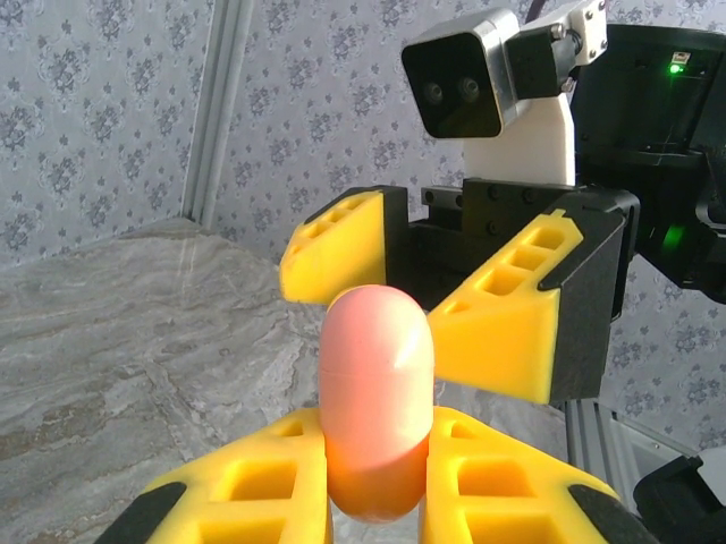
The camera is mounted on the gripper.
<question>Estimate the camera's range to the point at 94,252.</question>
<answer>24.2 inches</answer>
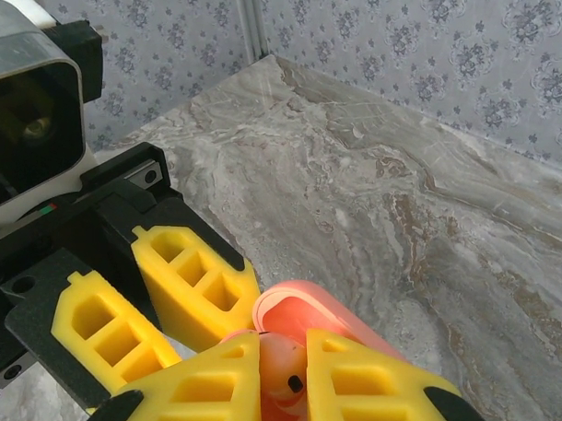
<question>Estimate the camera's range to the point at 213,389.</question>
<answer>2.8 inches</answer>
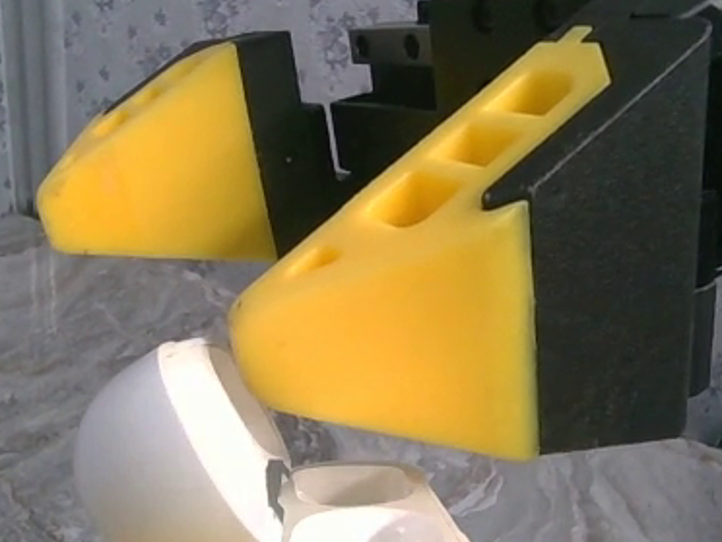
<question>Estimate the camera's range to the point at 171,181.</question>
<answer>7.2 inches</answer>
